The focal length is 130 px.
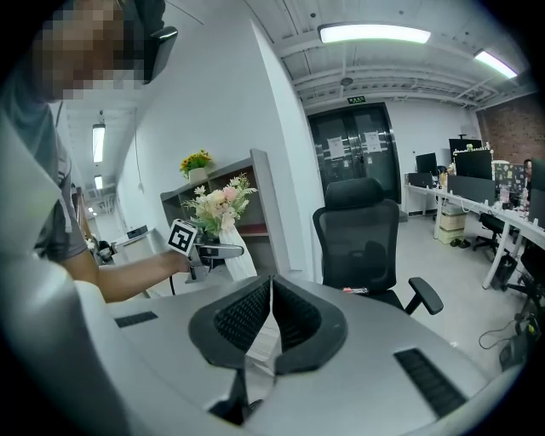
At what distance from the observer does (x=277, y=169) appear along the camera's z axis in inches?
19.21

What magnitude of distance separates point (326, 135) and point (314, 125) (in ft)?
1.06

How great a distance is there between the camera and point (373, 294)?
1.849 ft

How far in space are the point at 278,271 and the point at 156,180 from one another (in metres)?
1.27

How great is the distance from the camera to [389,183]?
1990 mm

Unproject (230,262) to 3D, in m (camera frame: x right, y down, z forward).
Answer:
(-0.107, 0.119, 0.305)

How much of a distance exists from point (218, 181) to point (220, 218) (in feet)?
1.02

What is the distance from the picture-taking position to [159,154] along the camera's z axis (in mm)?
804

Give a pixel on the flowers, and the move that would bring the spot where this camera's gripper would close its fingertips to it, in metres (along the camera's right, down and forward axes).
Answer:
[220, 205], offset (-0.113, -0.075, 0.175)

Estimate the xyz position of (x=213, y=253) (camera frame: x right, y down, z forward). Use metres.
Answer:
(-0.140, 0.089, 0.282)

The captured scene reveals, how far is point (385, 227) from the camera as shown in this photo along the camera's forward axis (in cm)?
54.3

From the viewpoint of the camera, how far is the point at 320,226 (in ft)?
2.27

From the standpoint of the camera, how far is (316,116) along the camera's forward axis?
214.6cm

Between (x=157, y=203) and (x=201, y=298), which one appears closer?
(x=201, y=298)

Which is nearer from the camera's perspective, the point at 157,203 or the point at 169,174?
the point at 169,174

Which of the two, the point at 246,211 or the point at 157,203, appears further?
the point at 157,203

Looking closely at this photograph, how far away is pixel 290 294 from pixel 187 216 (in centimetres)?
76.2

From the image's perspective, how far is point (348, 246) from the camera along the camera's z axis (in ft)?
2.08
